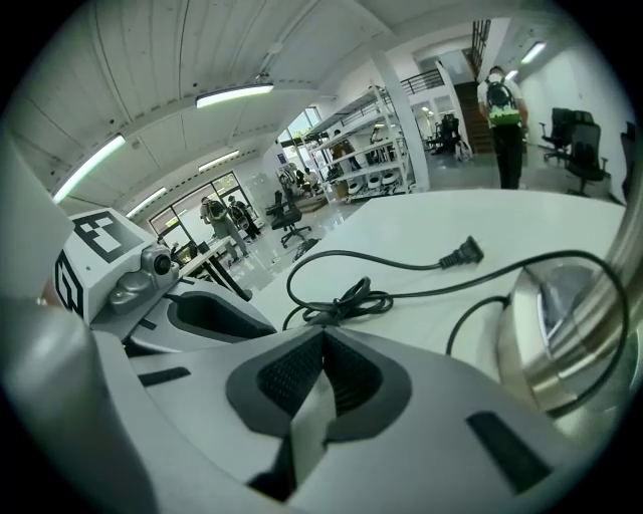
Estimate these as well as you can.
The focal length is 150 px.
1. In this picture, how far from the camera is the spot at (245, 253), in m? A rough figure will do.
3.5
2. Compute the depth of the spot at (419, 203) in camera coordinates. Report lengths in m. A rough figure will do.
0.3
3. How far do you reckon the spot at (229, 153) is from the spot at (373, 118), in m? A rough figure will do.
3.8
4. Give me the range from the camera to the spot at (238, 169). Report lengths in m. A rough figure will do.
4.6
5. How far is the spot at (373, 118) from where the picture was taken, in m? A rough figure will do.
1.8
